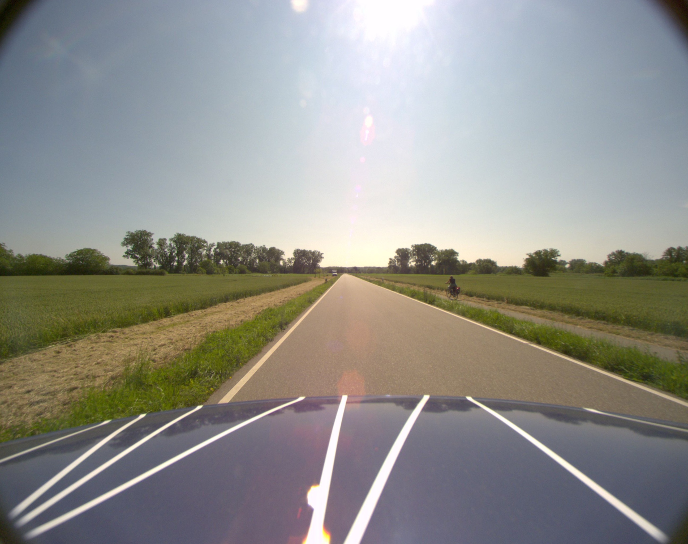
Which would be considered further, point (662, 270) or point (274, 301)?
point (662, 270)

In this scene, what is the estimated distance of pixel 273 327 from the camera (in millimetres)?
6485

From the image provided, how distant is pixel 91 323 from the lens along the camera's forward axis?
307 inches

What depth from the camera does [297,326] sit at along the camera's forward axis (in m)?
7.76

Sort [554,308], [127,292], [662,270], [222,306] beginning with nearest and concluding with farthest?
[554,308]
[222,306]
[127,292]
[662,270]

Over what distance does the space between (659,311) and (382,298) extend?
11.4 metres

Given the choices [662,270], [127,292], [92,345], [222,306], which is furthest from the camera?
[662,270]

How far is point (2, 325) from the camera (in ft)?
26.1

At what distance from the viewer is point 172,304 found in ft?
40.5

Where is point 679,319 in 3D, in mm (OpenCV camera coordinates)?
(11175, 1478, 8078)

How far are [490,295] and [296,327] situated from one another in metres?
14.3

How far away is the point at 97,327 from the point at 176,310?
11.7ft

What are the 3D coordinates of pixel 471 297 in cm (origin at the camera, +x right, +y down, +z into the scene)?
(955, 172, 1823)

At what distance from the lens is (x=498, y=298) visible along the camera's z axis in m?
15.1

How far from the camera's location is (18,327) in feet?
23.6

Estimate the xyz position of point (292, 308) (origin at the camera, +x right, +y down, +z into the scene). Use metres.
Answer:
(-2.17, 1.39, 9.96)

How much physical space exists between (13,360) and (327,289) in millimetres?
18211

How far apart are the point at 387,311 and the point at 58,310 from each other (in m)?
15.5

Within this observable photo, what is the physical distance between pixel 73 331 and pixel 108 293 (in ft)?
55.9

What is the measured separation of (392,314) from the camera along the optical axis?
31.1 feet

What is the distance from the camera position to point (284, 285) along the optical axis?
31.8 metres

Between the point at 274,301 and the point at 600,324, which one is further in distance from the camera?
the point at 274,301

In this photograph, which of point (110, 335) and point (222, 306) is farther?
point (222, 306)
